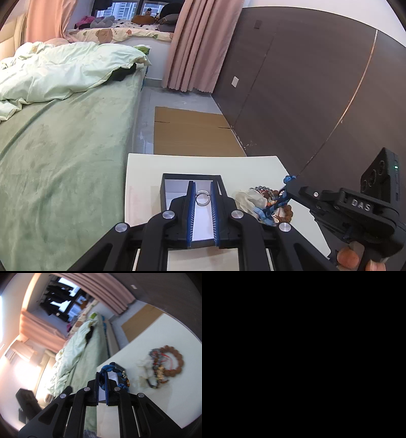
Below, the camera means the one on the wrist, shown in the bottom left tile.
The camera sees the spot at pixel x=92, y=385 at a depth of 3.8 in.
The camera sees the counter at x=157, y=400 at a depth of 5.3 in.
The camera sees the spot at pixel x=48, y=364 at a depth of 80.6 in.
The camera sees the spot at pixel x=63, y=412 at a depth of 2.1 in.
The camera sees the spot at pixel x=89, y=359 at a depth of 23.6 in.
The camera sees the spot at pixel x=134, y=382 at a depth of 8.9 in.
